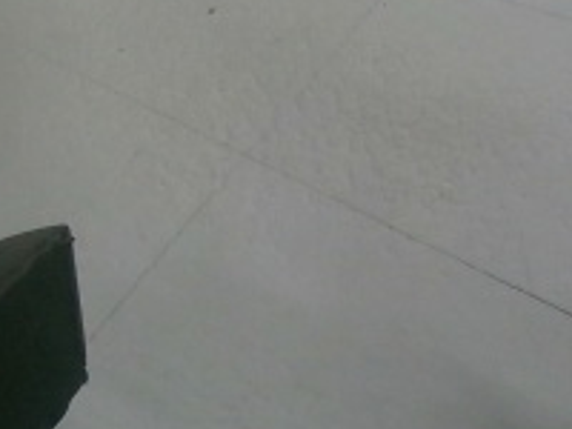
What's the camera depth reading for the spot at pixel (490, 4)?
(A) 11.9 cm (B) 34.4 cm (C) 20.2 cm (D) 58.6 cm
C
What's the camera depth reading for the spot at pixel (121, 181)?
(A) 18.8 cm (B) 9.7 cm (C) 5.0 cm (D) 2.6 cm
A
What's the camera depth reading for the spot at pixel (524, 341)?
(A) 14.4 cm (B) 8.4 cm
A
What's the camera depth reading for the spot at pixel (270, 175)?
(A) 18.0 cm (B) 37.2 cm
A
What's the camera depth reading for the spot at pixel (490, 90)?
(A) 18.4 cm (B) 35.6 cm
A
What's the camera depth reading for the spot at pixel (52, 55)?
(A) 22.3 cm (B) 35.1 cm
A
